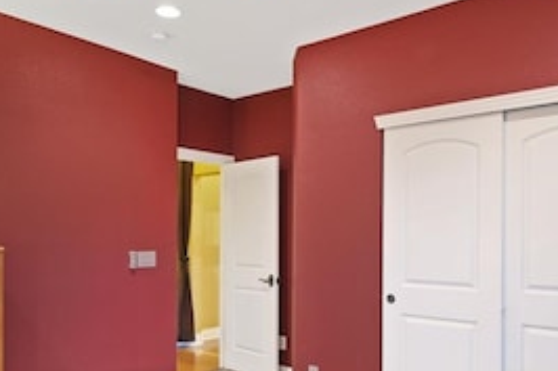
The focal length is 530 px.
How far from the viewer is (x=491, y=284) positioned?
2944 mm

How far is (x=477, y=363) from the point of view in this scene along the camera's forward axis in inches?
116

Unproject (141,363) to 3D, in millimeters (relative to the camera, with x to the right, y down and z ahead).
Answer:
(-1073, 1420, 4012)

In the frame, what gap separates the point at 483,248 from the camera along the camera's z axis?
3.01 metres

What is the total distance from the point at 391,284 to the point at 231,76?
238 centimetres

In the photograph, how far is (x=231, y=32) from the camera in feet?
12.4

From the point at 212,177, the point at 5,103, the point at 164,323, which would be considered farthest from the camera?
the point at 212,177

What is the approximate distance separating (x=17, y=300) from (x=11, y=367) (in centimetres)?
42

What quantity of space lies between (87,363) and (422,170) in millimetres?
2680

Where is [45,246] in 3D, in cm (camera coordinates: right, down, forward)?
(-158, 44, 358)

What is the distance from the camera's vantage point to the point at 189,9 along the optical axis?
11.2 feet

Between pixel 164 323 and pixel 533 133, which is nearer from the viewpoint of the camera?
pixel 533 133

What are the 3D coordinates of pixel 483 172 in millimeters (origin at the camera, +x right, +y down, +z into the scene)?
(1196, -52, 3073)

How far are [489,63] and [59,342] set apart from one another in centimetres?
328

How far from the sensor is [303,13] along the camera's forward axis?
137 inches

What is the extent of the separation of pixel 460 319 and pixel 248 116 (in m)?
3.00

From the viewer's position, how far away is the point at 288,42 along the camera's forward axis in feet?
13.0

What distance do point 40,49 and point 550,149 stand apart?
3.25 metres

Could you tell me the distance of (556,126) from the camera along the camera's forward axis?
9.32 feet

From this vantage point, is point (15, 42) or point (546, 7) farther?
point (15, 42)

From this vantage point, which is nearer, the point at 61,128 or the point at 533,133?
the point at 533,133

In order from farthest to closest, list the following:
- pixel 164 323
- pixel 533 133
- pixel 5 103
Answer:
1. pixel 164 323
2. pixel 5 103
3. pixel 533 133

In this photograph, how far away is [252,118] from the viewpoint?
5.25m
